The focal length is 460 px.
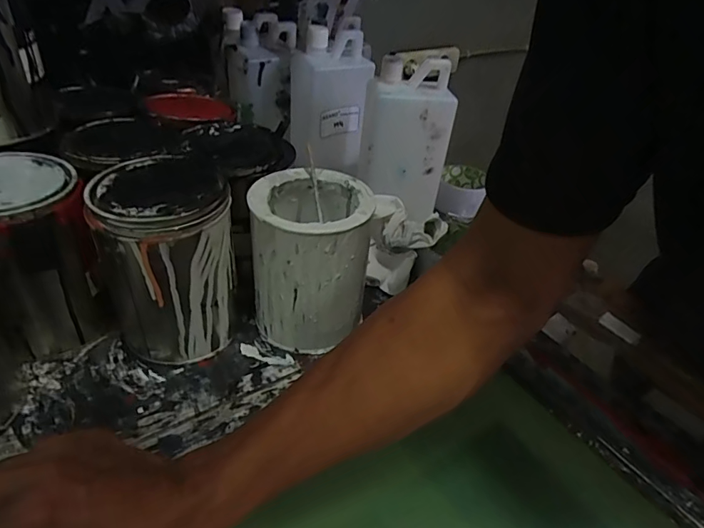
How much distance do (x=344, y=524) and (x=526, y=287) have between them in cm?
20.7

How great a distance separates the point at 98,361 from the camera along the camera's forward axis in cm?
41.4

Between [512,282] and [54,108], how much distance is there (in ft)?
1.455

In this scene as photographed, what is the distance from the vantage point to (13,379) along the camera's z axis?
1.265 feet

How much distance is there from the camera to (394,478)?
0.352m

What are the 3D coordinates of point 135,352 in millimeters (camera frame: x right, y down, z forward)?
(-201, 83, 430)

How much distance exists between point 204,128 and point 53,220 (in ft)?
0.569

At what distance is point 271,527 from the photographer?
1.038ft

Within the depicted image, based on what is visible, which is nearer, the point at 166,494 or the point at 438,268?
the point at 166,494

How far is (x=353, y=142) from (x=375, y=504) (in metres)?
0.450

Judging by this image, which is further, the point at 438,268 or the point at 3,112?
the point at 3,112

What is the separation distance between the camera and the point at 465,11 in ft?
3.445

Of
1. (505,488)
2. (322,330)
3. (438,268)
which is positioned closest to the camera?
(438,268)

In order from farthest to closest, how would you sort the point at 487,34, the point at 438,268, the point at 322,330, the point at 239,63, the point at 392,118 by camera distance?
the point at 487,34
the point at 239,63
the point at 392,118
the point at 322,330
the point at 438,268

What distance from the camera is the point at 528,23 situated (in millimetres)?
1147

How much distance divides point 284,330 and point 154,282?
0.409ft

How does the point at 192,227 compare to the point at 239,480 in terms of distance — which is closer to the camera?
the point at 239,480

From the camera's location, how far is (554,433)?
1.313ft

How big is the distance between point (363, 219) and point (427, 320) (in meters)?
0.111

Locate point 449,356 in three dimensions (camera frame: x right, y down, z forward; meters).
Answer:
(0.064, 0.061, 0.303)

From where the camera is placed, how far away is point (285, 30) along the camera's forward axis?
0.589 meters

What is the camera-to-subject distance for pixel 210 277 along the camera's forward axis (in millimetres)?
381

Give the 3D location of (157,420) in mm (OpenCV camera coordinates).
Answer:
(-158, 127, 373)
